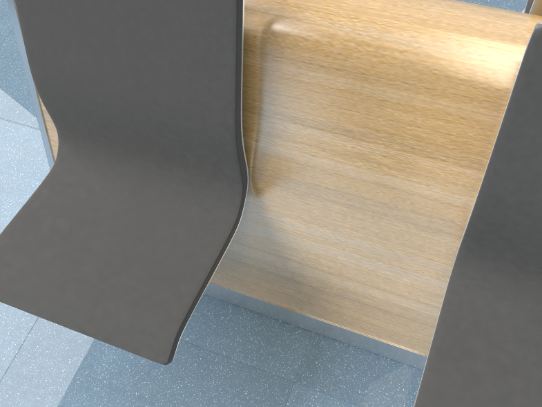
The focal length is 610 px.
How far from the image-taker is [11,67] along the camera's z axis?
224 cm

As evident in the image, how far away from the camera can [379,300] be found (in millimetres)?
1449

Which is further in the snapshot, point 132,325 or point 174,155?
point 174,155

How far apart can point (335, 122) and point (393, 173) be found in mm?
153

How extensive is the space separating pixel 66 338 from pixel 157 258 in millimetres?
534

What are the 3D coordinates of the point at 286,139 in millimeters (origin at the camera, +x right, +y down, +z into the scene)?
(31, -133, 1267)

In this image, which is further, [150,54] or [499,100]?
[150,54]

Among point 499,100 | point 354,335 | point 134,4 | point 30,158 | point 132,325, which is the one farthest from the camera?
point 30,158

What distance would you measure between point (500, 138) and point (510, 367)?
44cm

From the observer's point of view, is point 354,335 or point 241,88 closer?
point 241,88

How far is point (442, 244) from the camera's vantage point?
50.1 inches

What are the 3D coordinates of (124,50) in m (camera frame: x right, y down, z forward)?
(-0.29, -0.30, 1.20)

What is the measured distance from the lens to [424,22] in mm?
1065

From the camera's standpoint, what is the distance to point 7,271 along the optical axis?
1.33 m

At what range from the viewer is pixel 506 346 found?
1.16 metres

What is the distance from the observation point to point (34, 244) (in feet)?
4.47

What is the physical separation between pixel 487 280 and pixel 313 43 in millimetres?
578

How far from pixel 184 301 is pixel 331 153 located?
427mm

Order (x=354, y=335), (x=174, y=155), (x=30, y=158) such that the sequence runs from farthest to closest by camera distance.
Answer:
(x=30, y=158) → (x=354, y=335) → (x=174, y=155)

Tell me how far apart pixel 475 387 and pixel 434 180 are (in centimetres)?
39

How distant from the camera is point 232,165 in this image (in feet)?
4.27

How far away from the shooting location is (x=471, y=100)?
106 cm

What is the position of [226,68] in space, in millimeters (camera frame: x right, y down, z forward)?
(-83, -250, 1135)
